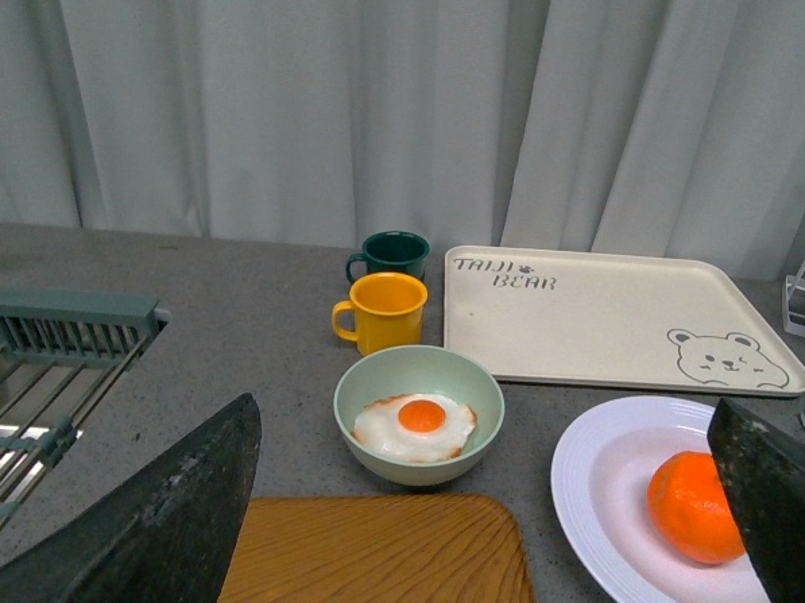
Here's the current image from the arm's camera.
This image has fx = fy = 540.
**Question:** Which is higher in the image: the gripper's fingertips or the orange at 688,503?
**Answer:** The gripper's fingertips

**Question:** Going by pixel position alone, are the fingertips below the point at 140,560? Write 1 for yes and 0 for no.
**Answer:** 0

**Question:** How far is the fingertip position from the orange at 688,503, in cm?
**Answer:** Approx. 32.6 cm

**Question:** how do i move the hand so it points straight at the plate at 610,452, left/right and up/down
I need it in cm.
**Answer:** Right 13.5 cm; down 24.6 cm

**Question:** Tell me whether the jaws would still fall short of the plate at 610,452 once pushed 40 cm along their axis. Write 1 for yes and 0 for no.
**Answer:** 0

